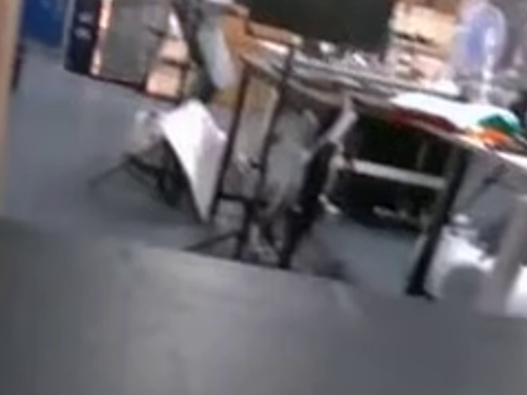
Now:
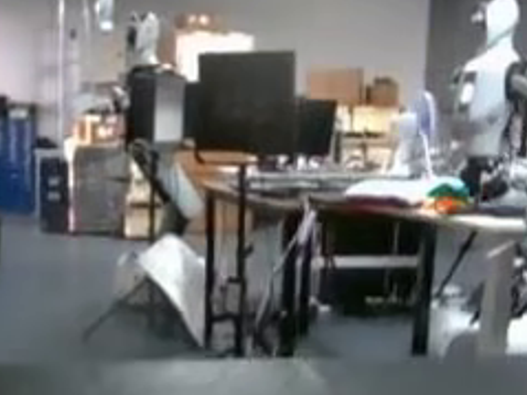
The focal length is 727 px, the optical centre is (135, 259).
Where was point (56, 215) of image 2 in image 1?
[81, 54]
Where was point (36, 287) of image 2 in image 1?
[49, 125]
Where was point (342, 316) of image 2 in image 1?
[348, 220]
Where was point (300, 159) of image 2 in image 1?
[347, 52]
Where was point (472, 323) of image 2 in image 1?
[482, 260]
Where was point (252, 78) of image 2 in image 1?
out of view
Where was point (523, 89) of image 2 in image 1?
out of view
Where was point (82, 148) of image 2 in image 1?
out of view
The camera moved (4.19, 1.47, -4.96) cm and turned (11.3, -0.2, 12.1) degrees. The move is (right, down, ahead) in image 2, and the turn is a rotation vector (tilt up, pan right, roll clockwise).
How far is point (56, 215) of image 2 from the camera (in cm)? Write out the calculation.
Match in image 1: (81, 54)
Lens distortion: small
Corrected for the turn = (81, 54) rotated by (-11.3, 0.2, -12.1) degrees = (60, 216)
Shift in x = 60 - 56 = 4 px, too small to triangulate
Depth ≈ 680.0 cm
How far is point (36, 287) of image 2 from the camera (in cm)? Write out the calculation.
Match in image 1: (49, 125)
Lens distortion: small
Corrected for the turn = (49, 125) rotated by (-11.3, 0.2, -12.1) degrees = (42, 289)
Shift in x = 42 - 36 = 6 px, too small to triangulate
Depth ≈ 448.1 cm
